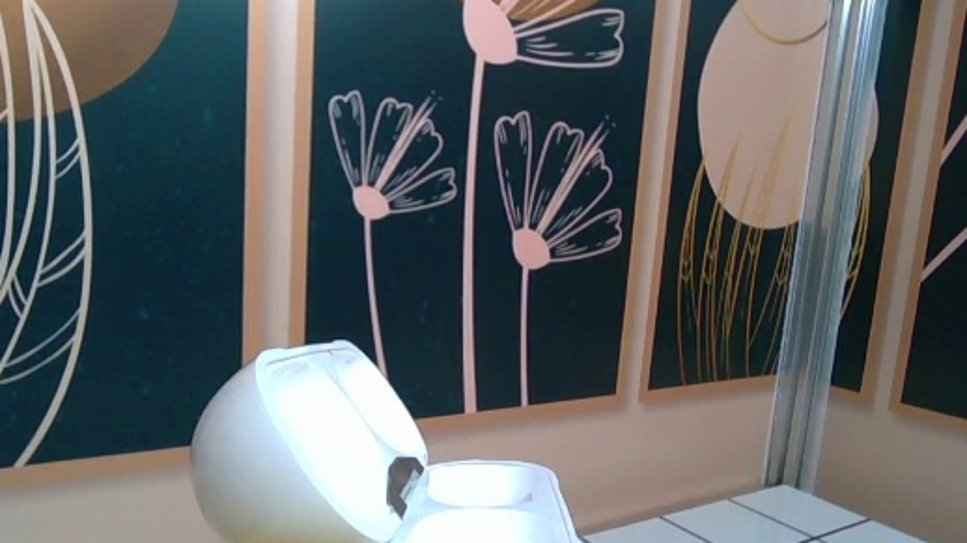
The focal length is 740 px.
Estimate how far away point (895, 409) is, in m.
0.762
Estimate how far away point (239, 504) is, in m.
0.077
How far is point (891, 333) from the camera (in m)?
0.764
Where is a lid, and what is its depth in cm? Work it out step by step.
Location: (310, 456)
Edges: (218, 531), (393, 391)
Apparent size = √((393 − 218)² + (531 − 391)²) = 224 px
Physical size ≈ 2.5 cm
Distance = focal length × physical size ÷ apparent size = 740 × 2.5 ÷ 224 = 8.3 cm
